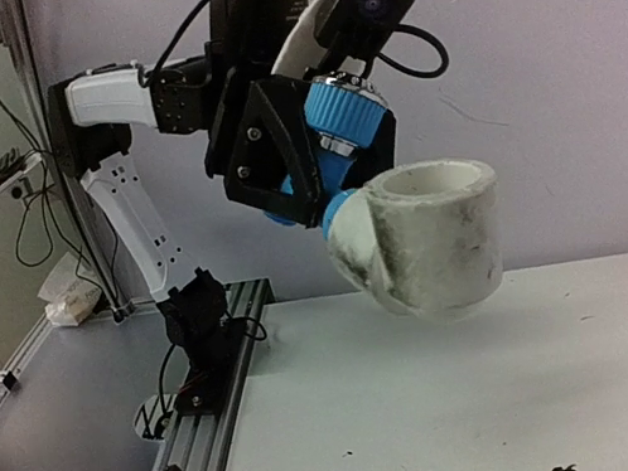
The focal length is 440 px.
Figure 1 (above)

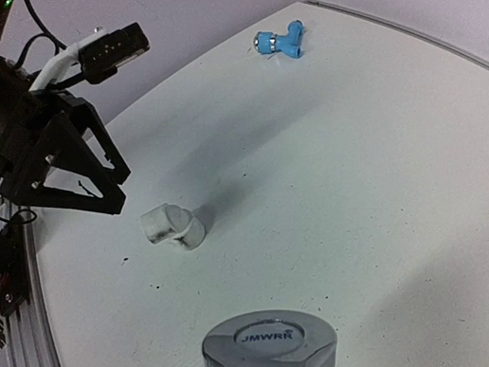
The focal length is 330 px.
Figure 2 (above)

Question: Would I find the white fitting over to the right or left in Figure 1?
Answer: right

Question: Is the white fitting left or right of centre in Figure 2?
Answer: left

